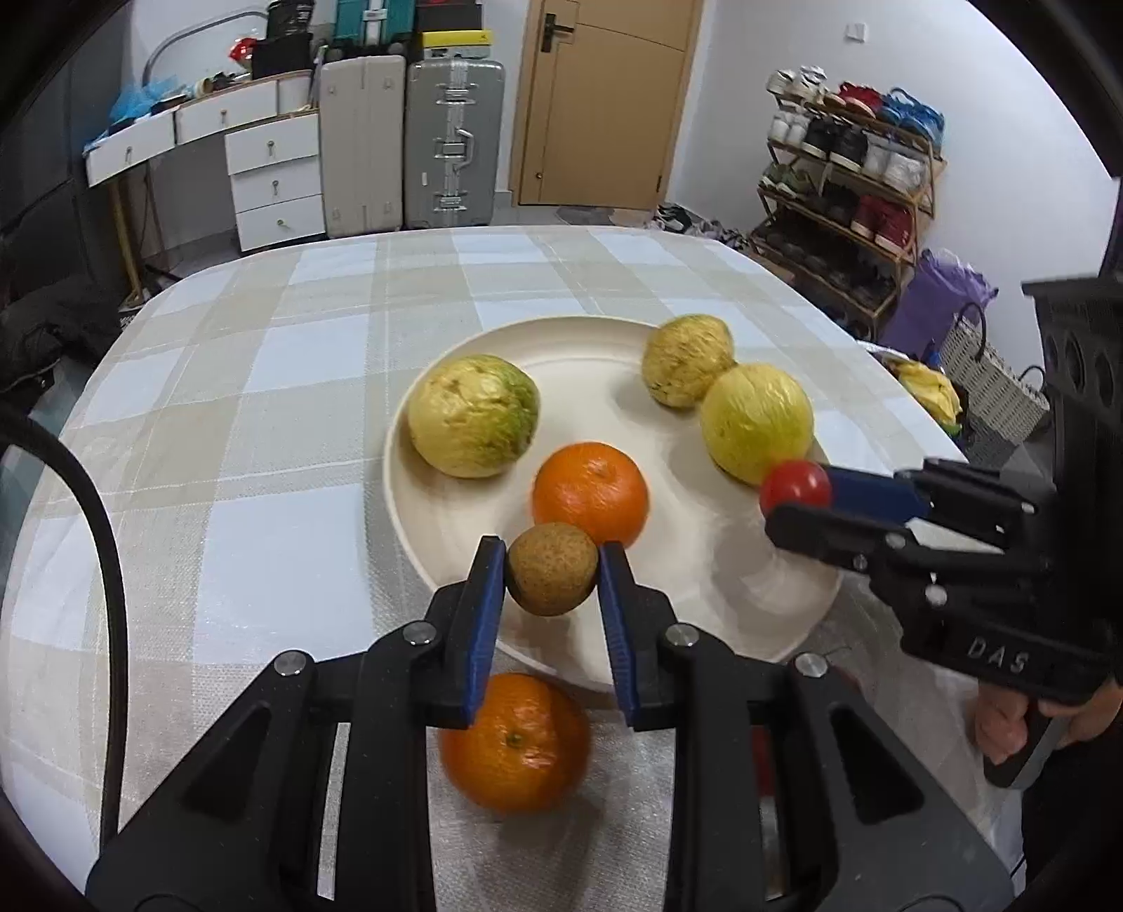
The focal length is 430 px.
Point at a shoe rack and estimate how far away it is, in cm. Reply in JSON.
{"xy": [879, 188], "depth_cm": 89.0}
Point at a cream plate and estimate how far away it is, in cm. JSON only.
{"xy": [703, 549], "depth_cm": 16.4}
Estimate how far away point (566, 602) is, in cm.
10.9
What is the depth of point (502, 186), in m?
1.852
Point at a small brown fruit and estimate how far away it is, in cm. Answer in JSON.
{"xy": [552, 562], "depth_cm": 10.8}
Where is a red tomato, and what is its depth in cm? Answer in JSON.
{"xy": [797, 479], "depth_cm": 13.9}
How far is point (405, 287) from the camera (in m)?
0.294
